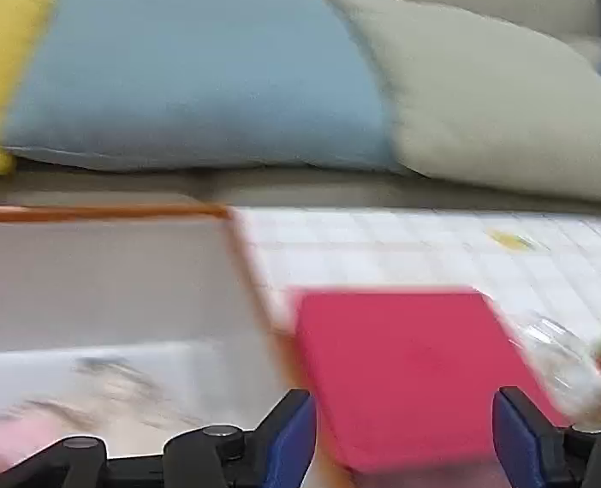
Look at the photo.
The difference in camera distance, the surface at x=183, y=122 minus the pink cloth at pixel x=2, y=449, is 0.308 m.
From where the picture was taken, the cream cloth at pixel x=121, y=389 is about 0.397 m away.
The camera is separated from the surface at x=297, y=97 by 0.634 m.
